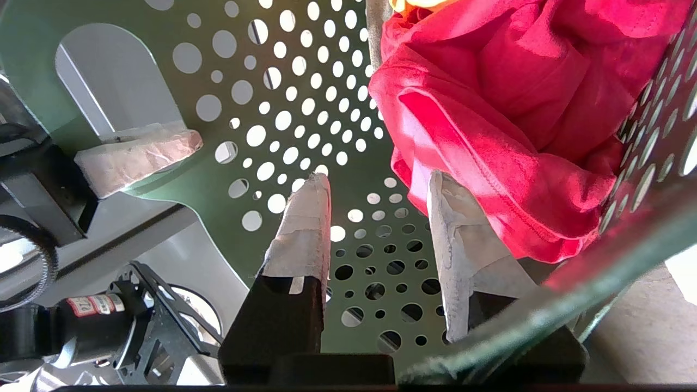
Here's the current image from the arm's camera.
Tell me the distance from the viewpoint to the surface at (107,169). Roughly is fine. approx. 24 cm
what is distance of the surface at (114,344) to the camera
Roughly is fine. approx. 46 cm
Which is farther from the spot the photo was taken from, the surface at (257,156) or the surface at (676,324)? the surface at (676,324)
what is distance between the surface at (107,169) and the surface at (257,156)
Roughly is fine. approx. 12 cm
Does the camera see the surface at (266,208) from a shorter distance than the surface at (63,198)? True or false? false
